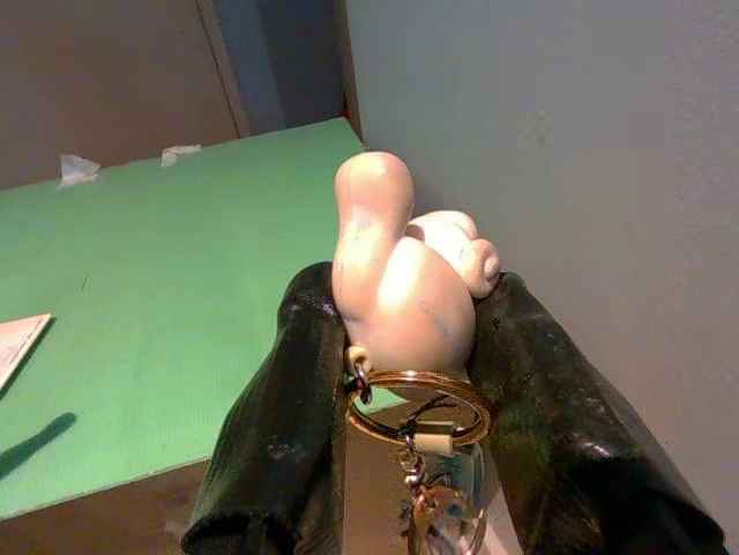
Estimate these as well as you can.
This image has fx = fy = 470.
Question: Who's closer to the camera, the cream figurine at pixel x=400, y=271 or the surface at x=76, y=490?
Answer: The cream figurine at pixel x=400, y=271

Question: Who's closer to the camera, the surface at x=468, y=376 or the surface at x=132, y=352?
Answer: The surface at x=468, y=376

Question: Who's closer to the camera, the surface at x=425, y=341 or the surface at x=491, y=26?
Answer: The surface at x=425, y=341

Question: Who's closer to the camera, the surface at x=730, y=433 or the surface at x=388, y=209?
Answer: The surface at x=388, y=209

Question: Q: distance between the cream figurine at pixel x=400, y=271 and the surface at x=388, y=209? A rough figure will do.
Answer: 1 cm

